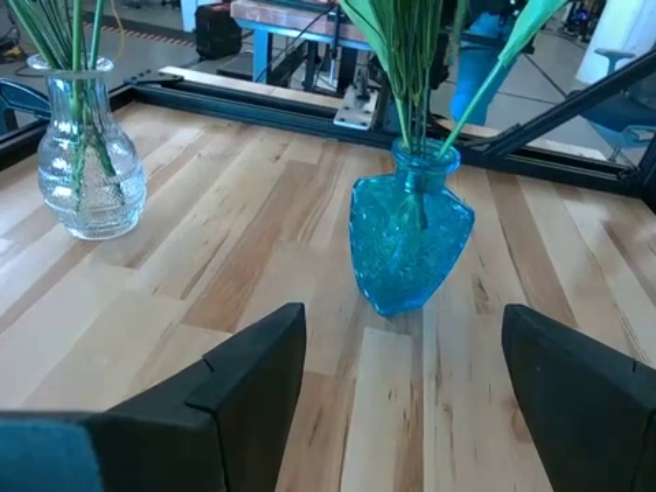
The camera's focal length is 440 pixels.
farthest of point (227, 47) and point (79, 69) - point (227, 47)
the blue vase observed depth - 29.3 cm
